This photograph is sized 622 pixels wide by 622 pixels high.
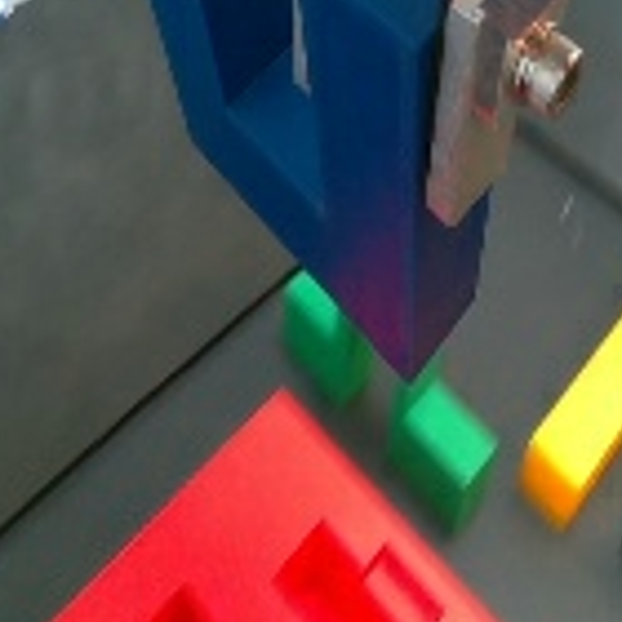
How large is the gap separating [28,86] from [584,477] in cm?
38.5

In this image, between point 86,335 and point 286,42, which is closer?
point 286,42

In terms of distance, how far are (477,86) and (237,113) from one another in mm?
97

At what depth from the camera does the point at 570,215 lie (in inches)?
23.51

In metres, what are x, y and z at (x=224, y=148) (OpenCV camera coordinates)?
(-0.026, -0.037, 0.213)

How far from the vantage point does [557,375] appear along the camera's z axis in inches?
19.89

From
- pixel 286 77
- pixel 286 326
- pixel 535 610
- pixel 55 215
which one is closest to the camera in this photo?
pixel 286 77

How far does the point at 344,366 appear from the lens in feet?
1.53

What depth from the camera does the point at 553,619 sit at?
1.347ft

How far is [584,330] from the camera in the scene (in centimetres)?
52.9

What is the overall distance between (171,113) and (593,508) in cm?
34.8

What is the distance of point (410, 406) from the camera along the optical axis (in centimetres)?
43.0

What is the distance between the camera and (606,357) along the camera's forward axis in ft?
1.53

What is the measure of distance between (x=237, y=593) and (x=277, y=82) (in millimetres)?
224

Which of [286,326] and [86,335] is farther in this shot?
[286,326]

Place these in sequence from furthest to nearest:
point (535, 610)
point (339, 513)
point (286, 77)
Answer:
1. point (535, 610)
2. point (339, 513)
3. point (286, 77)

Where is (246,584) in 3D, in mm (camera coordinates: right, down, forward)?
(-32, 104, 362)

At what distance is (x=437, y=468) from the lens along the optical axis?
0.42m

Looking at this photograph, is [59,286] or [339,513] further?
[59,286]

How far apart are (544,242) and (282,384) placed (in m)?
0.25

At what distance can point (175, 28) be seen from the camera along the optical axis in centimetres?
19.3

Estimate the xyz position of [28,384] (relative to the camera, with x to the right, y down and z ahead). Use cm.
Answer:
(-17.1, 3.3, 43.6)

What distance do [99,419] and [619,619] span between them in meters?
0.33
